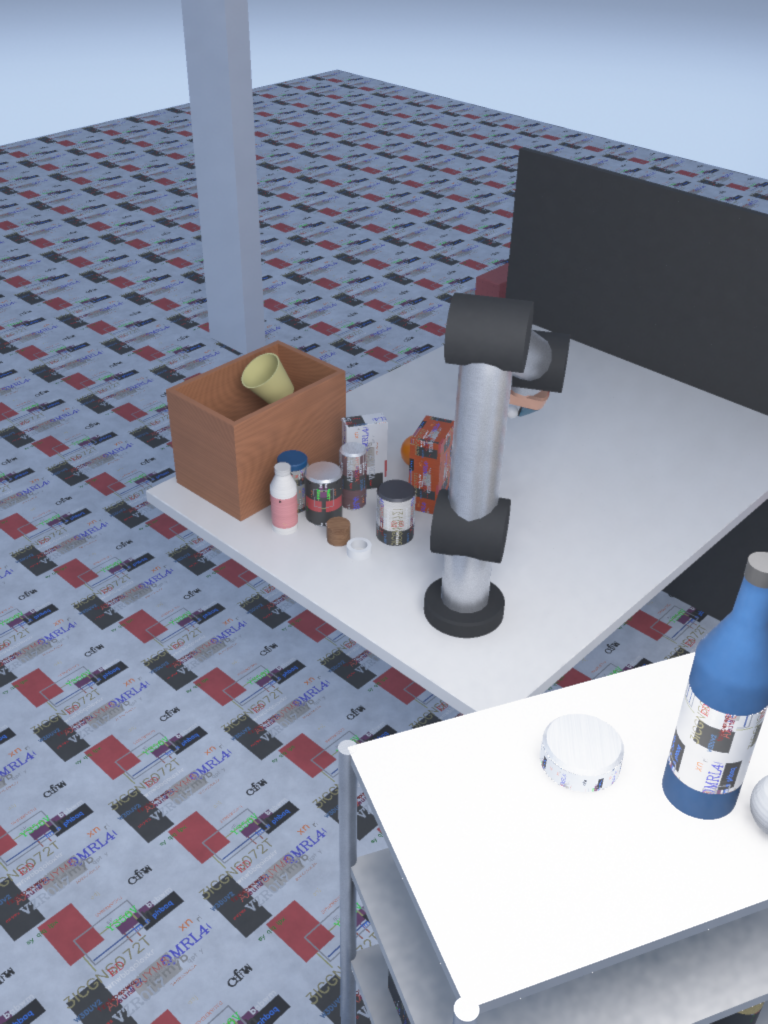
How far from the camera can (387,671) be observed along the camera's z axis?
8.623ft

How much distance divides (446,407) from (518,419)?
17.1 centimetres

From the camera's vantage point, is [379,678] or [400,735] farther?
[379,678]

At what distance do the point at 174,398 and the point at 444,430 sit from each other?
531 millimetres

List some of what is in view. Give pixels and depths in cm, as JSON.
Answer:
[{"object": "box", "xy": [430, 460], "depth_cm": 203.4}]

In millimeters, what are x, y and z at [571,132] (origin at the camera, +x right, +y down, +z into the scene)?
(1162, -2353, 6501)

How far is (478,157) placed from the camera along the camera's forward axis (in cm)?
605.5

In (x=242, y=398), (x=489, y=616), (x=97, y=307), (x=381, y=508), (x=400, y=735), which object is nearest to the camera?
(x=400, y=735)

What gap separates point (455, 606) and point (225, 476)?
54.2 cm

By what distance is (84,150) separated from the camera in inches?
237.15

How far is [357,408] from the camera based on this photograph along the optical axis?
2444 millimetres

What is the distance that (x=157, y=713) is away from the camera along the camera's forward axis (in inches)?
98.37

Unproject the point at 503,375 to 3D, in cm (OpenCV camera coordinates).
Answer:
(18.0, -20.5, 157.8)

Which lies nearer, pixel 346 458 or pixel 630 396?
pixel 346 458

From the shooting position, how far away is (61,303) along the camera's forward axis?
14.260 ft

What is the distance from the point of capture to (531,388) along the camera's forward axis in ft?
6.27

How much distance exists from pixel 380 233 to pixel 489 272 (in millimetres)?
1774

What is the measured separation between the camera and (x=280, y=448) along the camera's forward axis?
207.4cm
